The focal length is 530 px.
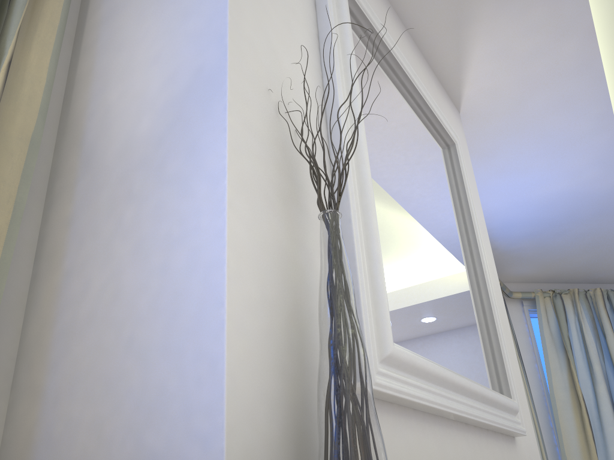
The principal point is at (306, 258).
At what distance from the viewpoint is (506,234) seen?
3020 millimetres

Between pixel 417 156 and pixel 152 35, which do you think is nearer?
pixel 152 35

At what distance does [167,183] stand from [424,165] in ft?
2.72

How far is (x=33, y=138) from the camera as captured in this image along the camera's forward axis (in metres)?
0.79

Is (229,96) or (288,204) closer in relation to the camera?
(229,96)

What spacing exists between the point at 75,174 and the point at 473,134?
1.76m

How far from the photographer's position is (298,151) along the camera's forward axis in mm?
735

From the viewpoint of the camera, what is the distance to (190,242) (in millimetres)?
607

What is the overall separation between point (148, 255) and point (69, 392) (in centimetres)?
19

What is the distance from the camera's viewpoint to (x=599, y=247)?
3.26m

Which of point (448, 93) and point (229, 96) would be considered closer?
point (229, 96)

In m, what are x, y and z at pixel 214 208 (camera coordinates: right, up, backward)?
(-0.11, 0.06, -0.60)

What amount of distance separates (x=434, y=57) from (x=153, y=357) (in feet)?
5.14

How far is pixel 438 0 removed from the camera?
5.22 feet

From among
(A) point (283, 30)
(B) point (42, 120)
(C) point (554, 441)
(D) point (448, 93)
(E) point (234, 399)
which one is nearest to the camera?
(E) point (234, 399)

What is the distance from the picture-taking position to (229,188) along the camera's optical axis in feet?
1.99

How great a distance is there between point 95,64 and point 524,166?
6.64ft

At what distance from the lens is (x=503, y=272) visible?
11.6ft

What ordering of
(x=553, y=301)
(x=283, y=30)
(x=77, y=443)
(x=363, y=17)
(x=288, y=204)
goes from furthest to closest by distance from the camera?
(x=553, y=301), (x=363, y=17), (x=283, y=30), (x=288, y=204), (x=77, y=443)

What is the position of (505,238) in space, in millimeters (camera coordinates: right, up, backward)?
(1144, 115, -3066)

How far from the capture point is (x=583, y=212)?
2.84 meters

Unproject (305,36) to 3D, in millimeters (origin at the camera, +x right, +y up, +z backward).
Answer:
(-3, 393, -939)

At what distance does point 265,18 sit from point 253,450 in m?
0.64
